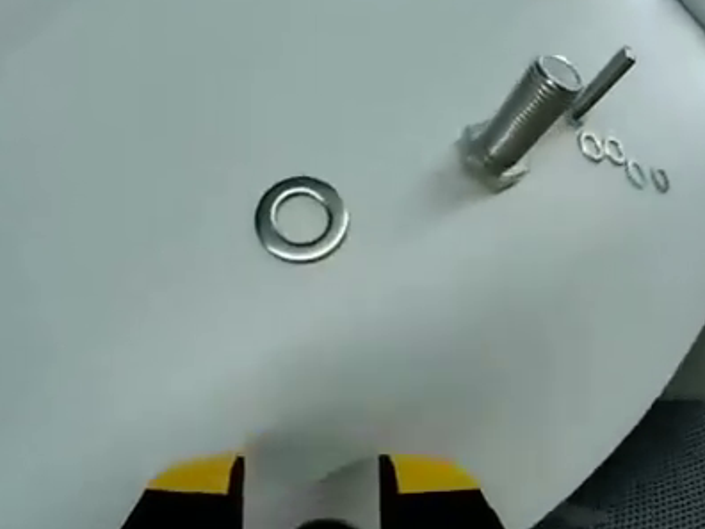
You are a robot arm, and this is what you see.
The distance between the lens and the washer near <299, 186> is 152mm.
The physical width of the washer near <299, 186> comes out to 37mm.
